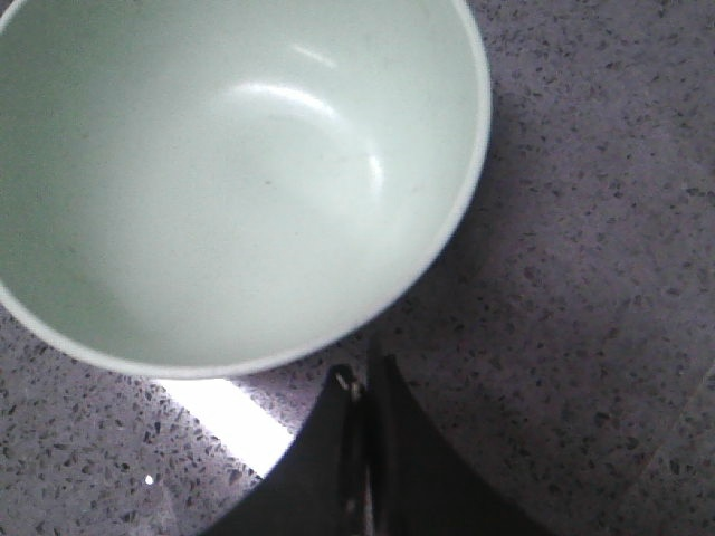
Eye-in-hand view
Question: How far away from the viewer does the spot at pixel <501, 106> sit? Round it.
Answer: Around 8 inches

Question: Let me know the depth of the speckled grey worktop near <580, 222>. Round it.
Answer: Around 7 inches

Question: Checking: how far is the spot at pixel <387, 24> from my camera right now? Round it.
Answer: Around 6 inches

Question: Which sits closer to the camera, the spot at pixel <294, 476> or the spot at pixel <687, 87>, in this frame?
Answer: The spot at pixel <294, 476>

